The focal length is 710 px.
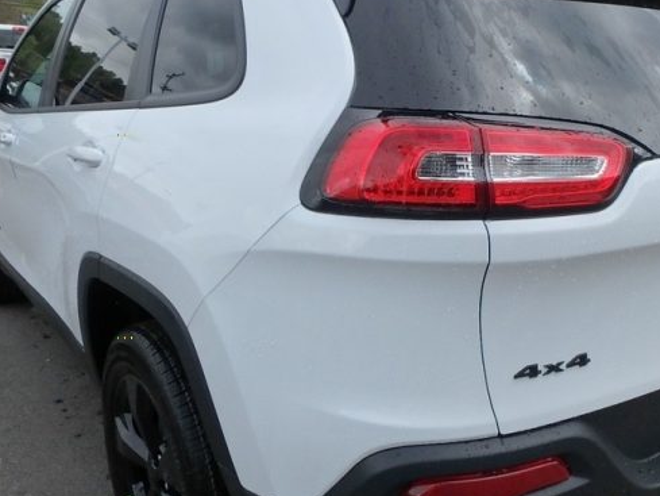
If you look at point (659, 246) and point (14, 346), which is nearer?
point (659, 246)

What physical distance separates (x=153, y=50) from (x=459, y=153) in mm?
1252

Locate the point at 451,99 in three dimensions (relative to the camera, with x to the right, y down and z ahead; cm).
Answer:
(24, -29, 136)

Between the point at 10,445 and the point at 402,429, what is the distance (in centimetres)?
225

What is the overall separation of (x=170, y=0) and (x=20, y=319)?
2.86 m

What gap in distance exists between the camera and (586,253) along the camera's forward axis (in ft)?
4.36

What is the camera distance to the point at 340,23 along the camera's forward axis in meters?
1.47

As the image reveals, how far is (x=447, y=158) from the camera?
50.4 inches

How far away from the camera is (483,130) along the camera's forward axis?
1.30 meters

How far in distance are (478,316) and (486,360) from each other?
0.09 m

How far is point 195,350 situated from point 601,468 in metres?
0.91

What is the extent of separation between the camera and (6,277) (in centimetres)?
443

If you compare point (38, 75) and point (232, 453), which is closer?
point (232, 453)

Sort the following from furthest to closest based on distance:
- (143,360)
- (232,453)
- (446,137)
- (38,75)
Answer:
1. (38,75)
2. (143,360)
3. (232,453)
4. (446,137)

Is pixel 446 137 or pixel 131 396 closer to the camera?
pixel 446 137

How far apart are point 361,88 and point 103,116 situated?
3.88 ft

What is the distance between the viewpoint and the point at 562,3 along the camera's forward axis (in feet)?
5.30

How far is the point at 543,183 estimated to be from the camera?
1.29 m

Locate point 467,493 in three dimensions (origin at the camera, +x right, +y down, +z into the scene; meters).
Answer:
(0.26, 0.46, 1.30)

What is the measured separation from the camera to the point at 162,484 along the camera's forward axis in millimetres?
1981

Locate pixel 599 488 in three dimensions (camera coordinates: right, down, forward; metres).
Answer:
(0.55, 0.49, 1.39)

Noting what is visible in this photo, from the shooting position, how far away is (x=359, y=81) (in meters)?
1.39

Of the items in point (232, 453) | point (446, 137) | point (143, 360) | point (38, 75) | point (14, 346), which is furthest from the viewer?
point (14, 346)
